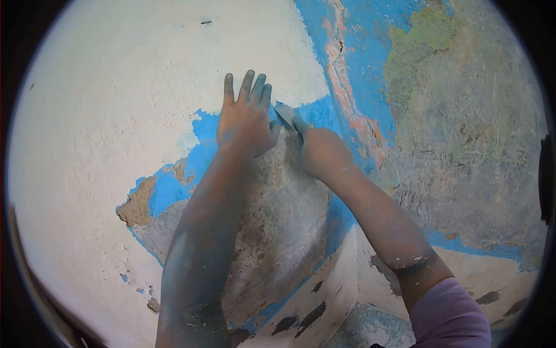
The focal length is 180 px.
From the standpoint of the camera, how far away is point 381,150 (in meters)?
0.456

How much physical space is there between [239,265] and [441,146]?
1.816 feet

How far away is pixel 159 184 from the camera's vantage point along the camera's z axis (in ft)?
0.687

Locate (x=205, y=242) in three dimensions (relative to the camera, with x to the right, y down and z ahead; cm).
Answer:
(-7.8, 6.5, 16.6)

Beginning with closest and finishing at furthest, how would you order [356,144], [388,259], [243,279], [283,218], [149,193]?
[149,193] → [388,259] → [243,279] → [283,218] → [356,144]

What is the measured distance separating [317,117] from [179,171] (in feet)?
1.175

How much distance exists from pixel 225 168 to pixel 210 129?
89 millimetres

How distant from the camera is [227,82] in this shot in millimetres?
257

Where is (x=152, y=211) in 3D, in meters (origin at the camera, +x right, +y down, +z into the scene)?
(-0.183, 0.045, 0.201)

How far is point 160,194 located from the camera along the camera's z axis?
21.1 centimetres

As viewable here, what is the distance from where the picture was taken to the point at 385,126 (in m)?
0.406

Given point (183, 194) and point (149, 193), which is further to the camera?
point (183, 194)

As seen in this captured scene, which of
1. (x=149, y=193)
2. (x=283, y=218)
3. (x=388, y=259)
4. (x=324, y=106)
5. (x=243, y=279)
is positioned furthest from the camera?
(x=324, y=106)

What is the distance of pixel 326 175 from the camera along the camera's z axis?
0.255m

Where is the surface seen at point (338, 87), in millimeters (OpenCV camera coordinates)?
(164, -262, 442)

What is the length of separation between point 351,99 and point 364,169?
0.229 metres

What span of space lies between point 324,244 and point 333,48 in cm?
59.1

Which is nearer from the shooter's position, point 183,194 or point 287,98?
point 183,194

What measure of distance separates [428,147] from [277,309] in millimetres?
614

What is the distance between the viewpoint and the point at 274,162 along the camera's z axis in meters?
0.359

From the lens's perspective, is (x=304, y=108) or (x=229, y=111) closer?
(x=229, y=111)

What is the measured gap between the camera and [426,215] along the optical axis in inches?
17.13

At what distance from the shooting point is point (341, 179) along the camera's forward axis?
0.799 feet
